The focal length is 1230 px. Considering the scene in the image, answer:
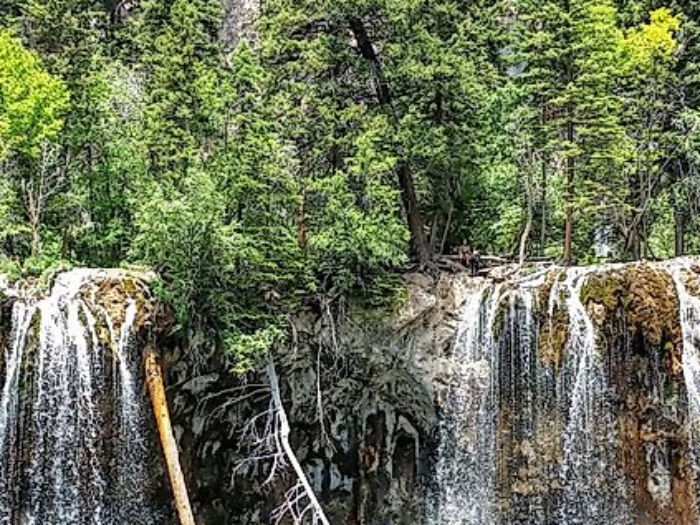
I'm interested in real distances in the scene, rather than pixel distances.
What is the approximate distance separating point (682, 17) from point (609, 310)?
538 inches

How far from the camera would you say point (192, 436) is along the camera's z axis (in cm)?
3560

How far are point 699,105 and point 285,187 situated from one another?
14.9m

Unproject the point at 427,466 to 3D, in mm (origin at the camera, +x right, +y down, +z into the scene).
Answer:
(2241, 5881, 35488)

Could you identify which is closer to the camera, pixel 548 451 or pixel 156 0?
pixel 548 451

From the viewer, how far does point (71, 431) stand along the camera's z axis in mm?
32492

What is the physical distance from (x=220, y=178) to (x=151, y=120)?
518cm

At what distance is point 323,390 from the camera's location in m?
36.6

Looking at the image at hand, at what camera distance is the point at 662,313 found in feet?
109

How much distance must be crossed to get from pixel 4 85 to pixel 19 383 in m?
12.9

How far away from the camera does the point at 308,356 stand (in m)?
36.2

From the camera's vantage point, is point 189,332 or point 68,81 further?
point 68,81

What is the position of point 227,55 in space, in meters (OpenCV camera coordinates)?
(-4.50, -7.56, 45.38)

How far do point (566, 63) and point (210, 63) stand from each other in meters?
11.7

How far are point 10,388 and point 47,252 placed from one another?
8401 mm

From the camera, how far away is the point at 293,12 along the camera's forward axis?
121 ft

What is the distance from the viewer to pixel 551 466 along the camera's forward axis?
3346cm

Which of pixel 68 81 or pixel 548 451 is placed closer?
pixel 548 451

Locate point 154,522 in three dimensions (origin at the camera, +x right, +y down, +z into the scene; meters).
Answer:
(-5.40, 7.19, 33.61)

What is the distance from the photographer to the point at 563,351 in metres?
33.7

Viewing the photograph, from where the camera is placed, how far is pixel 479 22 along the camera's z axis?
3934cm
